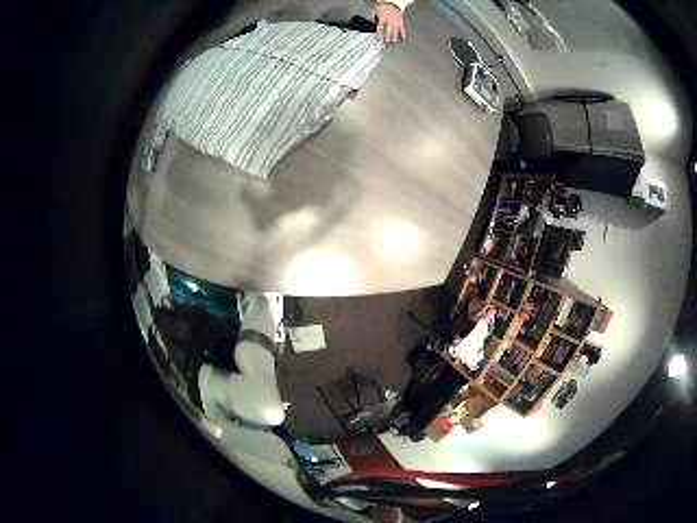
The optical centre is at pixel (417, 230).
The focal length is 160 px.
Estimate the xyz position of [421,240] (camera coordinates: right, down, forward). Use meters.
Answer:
(0.011, 0.031, 0.483)

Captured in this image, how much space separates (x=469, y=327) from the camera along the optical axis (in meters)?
1.25

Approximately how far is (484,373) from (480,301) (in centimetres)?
111.1

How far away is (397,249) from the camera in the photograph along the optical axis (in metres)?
0.44

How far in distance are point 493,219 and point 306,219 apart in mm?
2123

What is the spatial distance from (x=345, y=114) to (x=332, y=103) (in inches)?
1.51

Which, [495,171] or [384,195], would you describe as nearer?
[384,195]

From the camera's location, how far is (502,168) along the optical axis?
2.10m

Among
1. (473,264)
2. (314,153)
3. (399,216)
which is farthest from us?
(473,264)

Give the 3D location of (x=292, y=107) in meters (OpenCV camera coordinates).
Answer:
(-0.246, -0.241, 0.218)

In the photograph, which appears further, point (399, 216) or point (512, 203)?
point (512, 203)

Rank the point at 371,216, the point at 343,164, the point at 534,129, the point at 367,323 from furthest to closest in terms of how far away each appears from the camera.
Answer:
the point at 367,323 > the point at 534,129 > the point at 371,216 > the point at 343,164

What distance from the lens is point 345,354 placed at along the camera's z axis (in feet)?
4.18

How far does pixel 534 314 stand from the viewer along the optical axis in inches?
57.18

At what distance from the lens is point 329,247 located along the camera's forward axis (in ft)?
1.09

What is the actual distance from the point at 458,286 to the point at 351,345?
1.51 meters

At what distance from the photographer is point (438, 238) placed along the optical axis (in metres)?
0.52

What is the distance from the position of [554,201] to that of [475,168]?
159.4 cm

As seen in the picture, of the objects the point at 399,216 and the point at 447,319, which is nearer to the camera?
the point at 399,216

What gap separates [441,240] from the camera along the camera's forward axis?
1.745ft

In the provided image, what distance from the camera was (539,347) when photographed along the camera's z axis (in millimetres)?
1166

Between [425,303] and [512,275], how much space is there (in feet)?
3.60

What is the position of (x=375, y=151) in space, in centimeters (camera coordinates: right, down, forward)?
(-9.7, -18.1, 34.6)
